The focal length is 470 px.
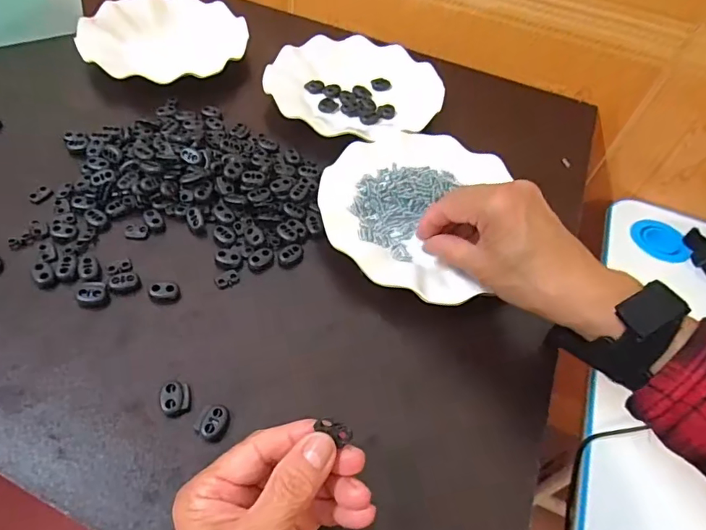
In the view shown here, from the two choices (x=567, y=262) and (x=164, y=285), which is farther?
(x=164, y=285)

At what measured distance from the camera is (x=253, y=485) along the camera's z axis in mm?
226

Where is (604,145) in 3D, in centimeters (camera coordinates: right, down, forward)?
(31.5, -15.1, 62.7)

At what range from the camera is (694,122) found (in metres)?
0.575

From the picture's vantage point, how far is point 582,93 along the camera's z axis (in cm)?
59.1

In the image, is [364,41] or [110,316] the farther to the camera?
[364,41]

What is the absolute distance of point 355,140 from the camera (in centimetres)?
44.5

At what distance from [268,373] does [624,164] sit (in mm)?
548

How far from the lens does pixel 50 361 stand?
0.297 metres

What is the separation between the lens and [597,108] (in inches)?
23.14

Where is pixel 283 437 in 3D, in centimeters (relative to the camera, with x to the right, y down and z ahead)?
(-3.5, 8.6, 23.3)

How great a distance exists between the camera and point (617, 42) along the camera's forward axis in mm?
544

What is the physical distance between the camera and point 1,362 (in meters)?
0.290

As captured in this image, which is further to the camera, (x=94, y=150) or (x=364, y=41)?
(x=364, y=41)

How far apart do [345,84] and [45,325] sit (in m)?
0.392

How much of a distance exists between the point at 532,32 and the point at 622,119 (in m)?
0.154

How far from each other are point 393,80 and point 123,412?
44.3 cm

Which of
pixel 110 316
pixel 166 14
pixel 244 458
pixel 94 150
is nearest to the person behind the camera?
pixel 244 458

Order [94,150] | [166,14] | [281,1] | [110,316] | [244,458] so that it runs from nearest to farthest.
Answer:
1. [244,458]
2. [110,316]
3. [94,150]
4. [166,14]
5. [281,1]

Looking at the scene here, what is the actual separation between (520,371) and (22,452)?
33.1 cm

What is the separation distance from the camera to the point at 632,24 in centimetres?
52.7

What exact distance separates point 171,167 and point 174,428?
222 millimetres

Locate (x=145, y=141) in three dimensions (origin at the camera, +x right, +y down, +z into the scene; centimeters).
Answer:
(-19.0, -11.3, 41.8)
